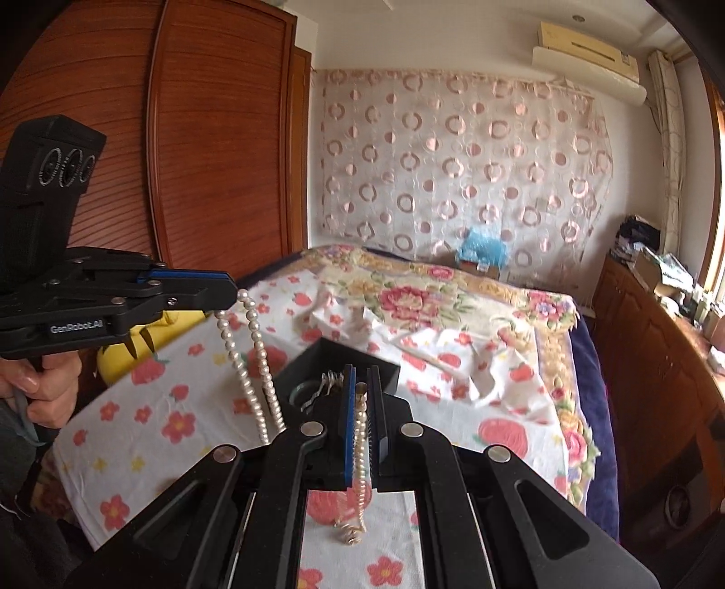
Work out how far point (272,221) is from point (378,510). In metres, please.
Around 1.34 meters
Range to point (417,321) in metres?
Around 1.05 meters
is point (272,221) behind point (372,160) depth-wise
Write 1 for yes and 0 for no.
0
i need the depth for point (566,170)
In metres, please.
Around 1.35 meters
